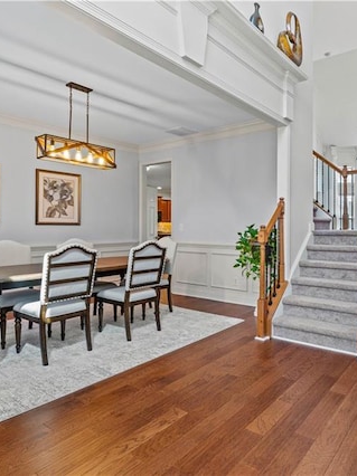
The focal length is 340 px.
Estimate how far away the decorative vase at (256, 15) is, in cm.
307.0
